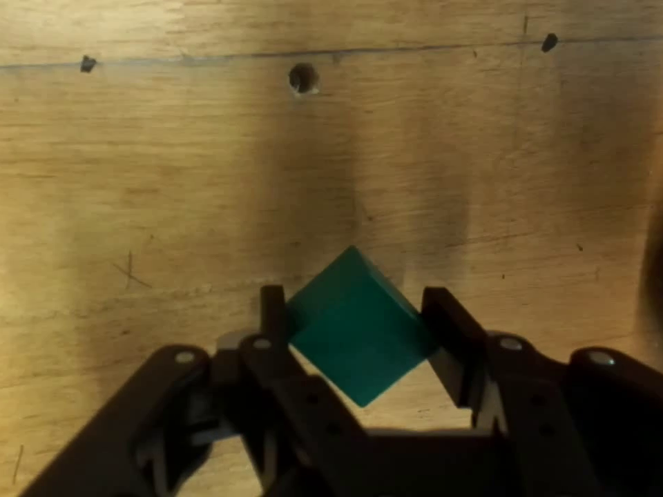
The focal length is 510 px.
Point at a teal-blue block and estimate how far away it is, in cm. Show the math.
Position in the image: (362, 337)
Edge pixels: (312, 280), (399, 378)
Apparent size = √((399 − 312)² + (378 − 280)²) = 131 px
Physical size ≈ 3.9 cm
Distance from the camera = focal length × physical size ÷ apparent size = 510 × 3.9 ÷ 131 = 15.2 cm
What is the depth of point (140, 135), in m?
0.162
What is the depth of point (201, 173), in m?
0.168
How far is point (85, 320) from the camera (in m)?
0.176
